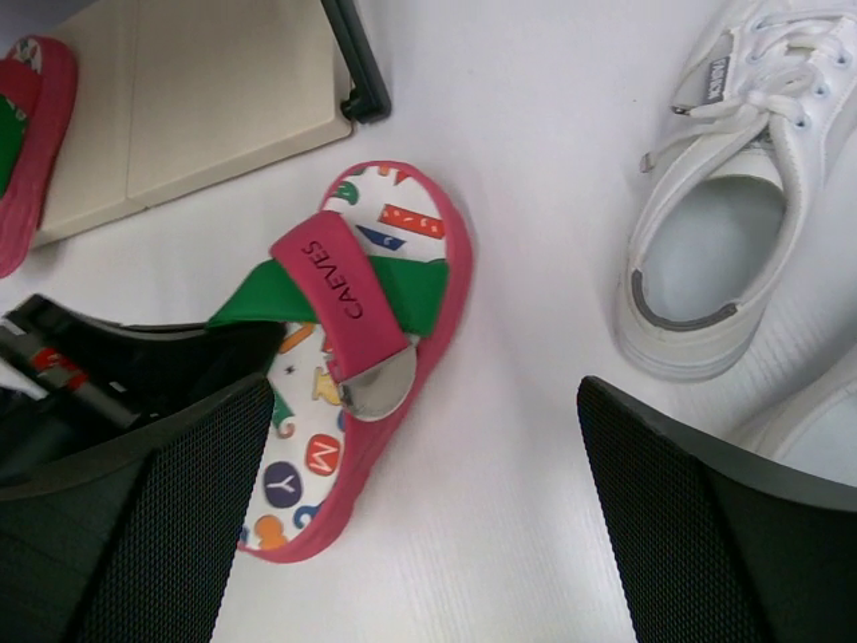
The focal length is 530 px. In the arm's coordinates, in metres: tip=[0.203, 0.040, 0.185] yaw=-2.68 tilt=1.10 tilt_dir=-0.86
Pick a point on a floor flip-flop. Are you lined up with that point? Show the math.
Floor flip-flop: pixel (367, 281)
Spot straight below the gripper: (558, 397)
Gap right in the image ≈ -0.076 m
Gap up in the image ≈ 0.057 m
Image right, in the arm's axes = (cos(yaw), sin(yaw)) = (cos(-2.68), sin(-2.68)) = (-0.895, -0.445)
Image up, in the arm's axes = (-sin(yaw), cos(yaw)) = (0.445, -0.895)
Move = gap right · image right + gap up · image up = -0.076 · (-0.895, -0.445) + 0.057 · (0.445, -0.895) = (0.093, -0.017) m
Goal = tip + move = (0.203, 0.040) + (0.093, -0.017) = (0.296, 0.023) m
Distance to move = √(0.093² + (-0.017)²) = 0.095 m
Lined up (within 0.02 m)? 0.095 ≥ 0.02, so no
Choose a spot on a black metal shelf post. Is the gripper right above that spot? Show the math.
Black metal shelf post: pixel (367, 106)
Spot straight below the gripper: (558, 397)
Gap right in the image ≈ -0.125 m
Gap up in the image ≈ 0.206 m
Image right, in the arm's axes = (cos(yaw), sin(yaw)) = (cos(-2.68), sin(-2.68)) = (-0.895, -0.445)
Image up, in the arm's axes = (-sin(yaw), cos(yaw)) = (0.445, -0.895)
Move = gap right · image right + gap up · image up = -0.125 · (-0.895, -0.445) + 0.206 · (0.445, -0.895) = (0.204, -0.129) m
Goal = tip + move = (0.203, 0.040) + (0.204, -0.129) = (0.407, -0.089) m
Distance to move = √(0.204² + (-0.129)²) = 0.241 m
Lined up (within 0.02 m)? 0.241 ≥ 0.02, so no
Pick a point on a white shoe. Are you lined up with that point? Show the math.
White shoe: pixel (766, 97)
Spot straight below the gripper: (558, 397)
Gap right in the image ≈ 0.104 m
Gap up in the image ≈ 0.116 m
Image right, in the arm's axes = (cos(yaw), sin(yaw)) = (cos(-2.68), sin(-2.68)) = (-0.895, -0.445)
Image up, in the arm's axes = (-sin(yaw), cos(yaw)) = (0.445, -0.895)
Move = gap right · image right + gap up · image up = 0.104 · (-0.895, -0.445) + 0.116 · (0.445, -0.895) = (-0.041, -0.150) m
Goal = tip + move = (0.203, 0.040) + (-0.041, -0.150) = (0.162, -0.110) m
Distance to move = √((-0.041)² + (-0.150)²) = 0.156 m
Lined up (within 0.02 m)? 0.156 ≥ 0.02, so no
